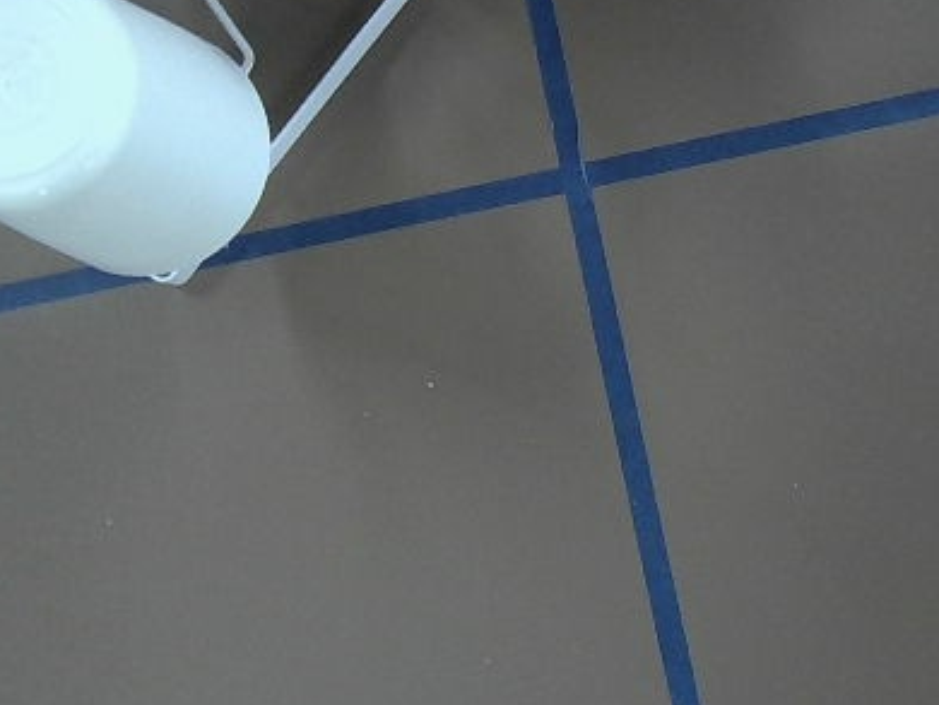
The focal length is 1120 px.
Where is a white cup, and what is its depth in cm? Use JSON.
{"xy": [78, 116], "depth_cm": 25.4}
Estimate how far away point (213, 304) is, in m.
0.413
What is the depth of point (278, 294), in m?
0.413
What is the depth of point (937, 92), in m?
0.412
